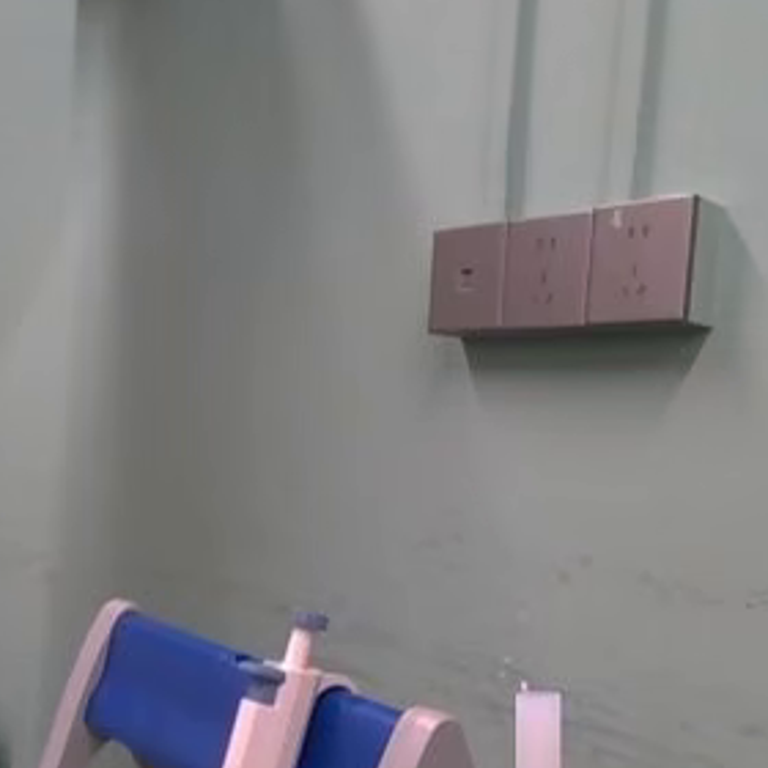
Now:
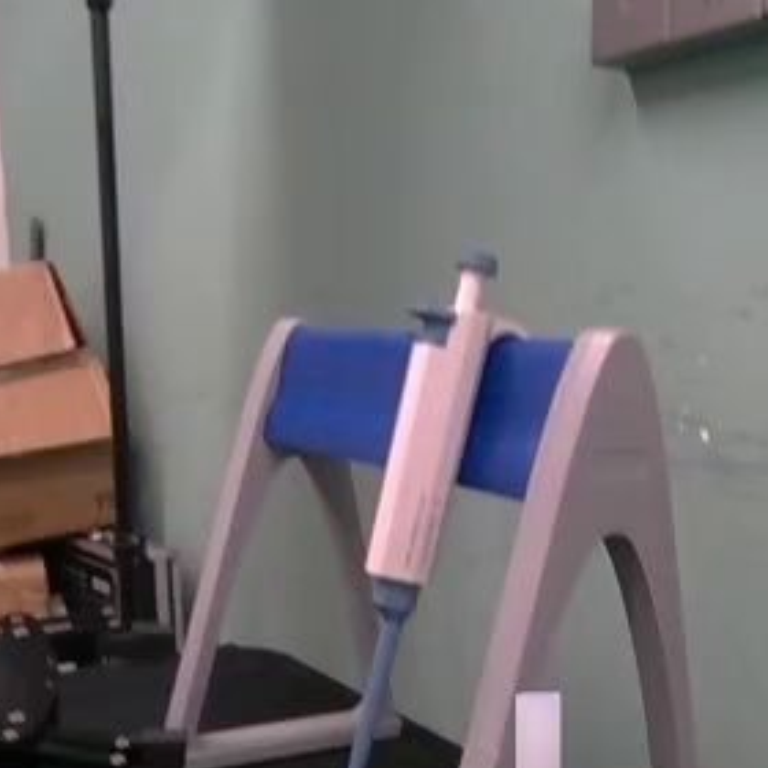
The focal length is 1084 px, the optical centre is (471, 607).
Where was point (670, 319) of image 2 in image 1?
[495, 573]
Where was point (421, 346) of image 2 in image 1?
[249, 703]
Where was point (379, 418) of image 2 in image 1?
[205, 735]
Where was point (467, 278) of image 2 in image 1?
[298, 635]
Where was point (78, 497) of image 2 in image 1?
out of view
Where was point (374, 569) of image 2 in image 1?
out of view
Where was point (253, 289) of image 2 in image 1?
[83, 470]
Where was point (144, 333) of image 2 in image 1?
out of view
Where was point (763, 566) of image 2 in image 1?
out of view
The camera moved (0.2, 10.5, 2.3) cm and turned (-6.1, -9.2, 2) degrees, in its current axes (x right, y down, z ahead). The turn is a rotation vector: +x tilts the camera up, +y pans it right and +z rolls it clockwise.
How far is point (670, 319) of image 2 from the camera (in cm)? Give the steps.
In image 1: (495, 573)
Lens distortion: small
Without the rotation = (495, 573) rotated by (6.1, 9.2, -2) degrees = (669, 451)
Parallax in y = 451 − 319 = 132 px
Pixels from centre = 451 − 607 = -156 px
Depth = (focal length × move down − pixels from centre × move ahead) ÷ parallax = (1084 × 10.5 − (-156) × 2.3) ÷ 132 = (11382 − (-358.8)) ÷ 132 = 11740.8 ÷ 132 = 88.9 cm
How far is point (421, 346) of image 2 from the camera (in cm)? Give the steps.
In image 1: (249, 703)
Lens distortion: small
Without the rotation = (249, 703) rotated by (6.1, 9.2, -2) degrees = (428, 591)
Parallax in y = 591 − 346 = 245 px
Pixels from centre = 591 − 607 = -16 px
Depth = (focal length × move down − pixels from centre × move ahead) ÷ parallax = (1084 × 10.5 − (-16) × 2.3) ÷ 245 = (11382 − (-36.8)) ÷ 245 = 11418.8 ÷ 245 = 46.6 cm
